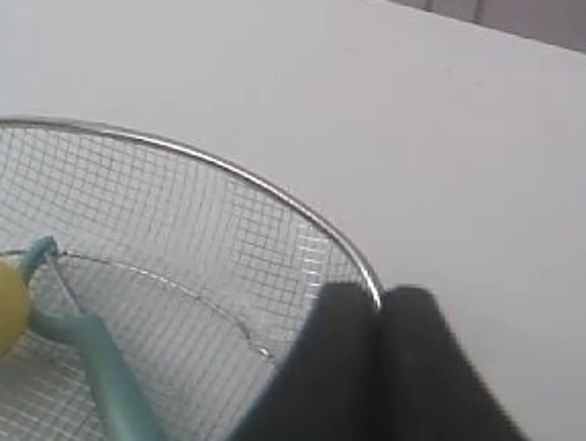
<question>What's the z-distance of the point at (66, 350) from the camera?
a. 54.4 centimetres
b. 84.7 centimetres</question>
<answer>a</answer>
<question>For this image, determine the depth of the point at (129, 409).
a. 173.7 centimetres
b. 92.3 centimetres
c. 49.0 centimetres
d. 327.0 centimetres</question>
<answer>c</answer>
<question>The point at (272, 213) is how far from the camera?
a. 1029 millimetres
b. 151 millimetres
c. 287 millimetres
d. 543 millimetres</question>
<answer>d</answer>
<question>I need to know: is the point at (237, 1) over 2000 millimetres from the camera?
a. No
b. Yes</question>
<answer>a</answer>
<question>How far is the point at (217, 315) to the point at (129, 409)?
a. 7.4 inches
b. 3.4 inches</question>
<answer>b</answer>
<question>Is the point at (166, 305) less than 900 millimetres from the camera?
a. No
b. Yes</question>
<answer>b</answer>
